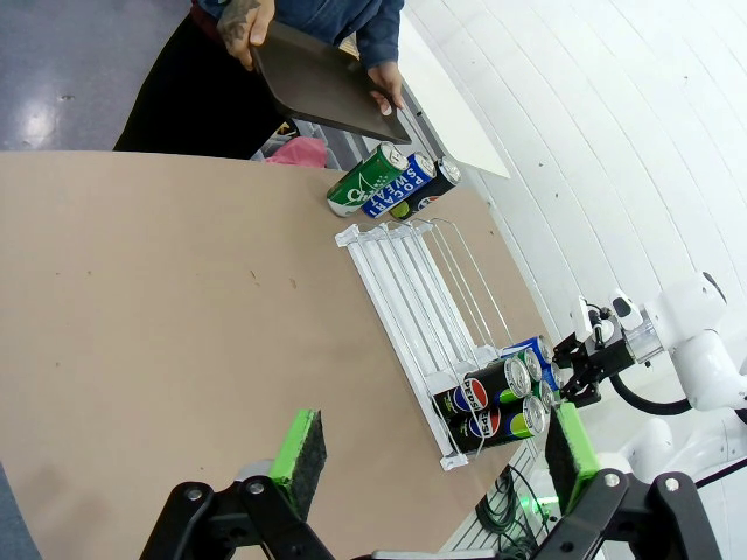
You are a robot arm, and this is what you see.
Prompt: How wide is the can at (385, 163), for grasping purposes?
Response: That'd be about 4.5cm.

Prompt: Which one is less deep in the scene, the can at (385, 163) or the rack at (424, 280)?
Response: The can, I think.

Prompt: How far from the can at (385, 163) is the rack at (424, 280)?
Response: Close to 24.1cm.

